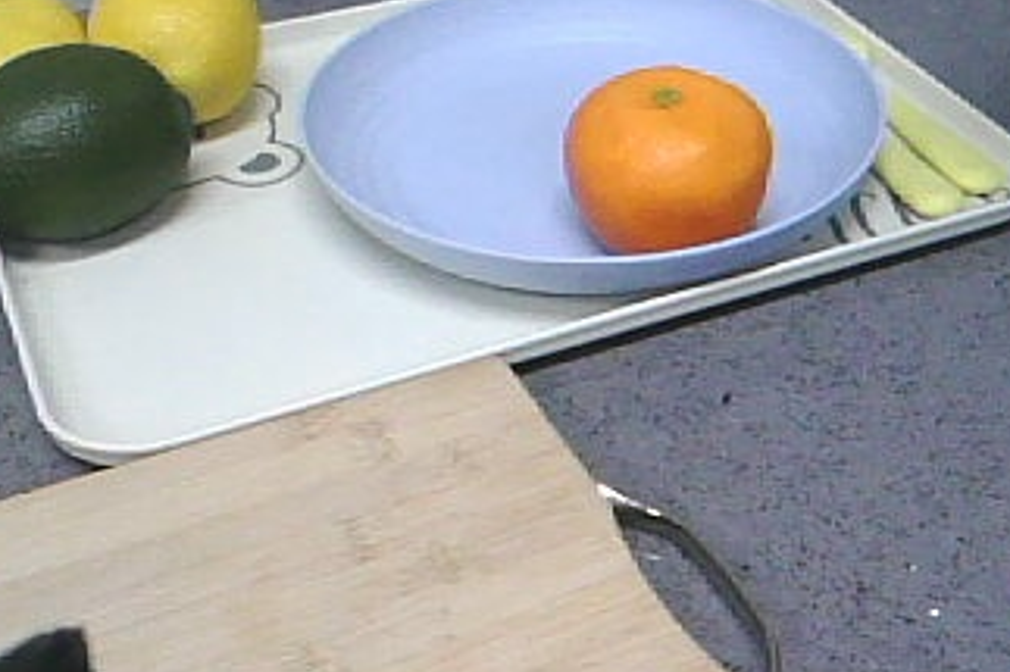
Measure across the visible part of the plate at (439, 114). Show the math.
Real span ≈ 21.9 cm
Opposite edges: (308, 134), (883, 134)
Apparent span = 883 - 308 = 575 px
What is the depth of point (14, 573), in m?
0.422
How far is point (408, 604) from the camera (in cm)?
41.6
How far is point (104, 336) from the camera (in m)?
0.529
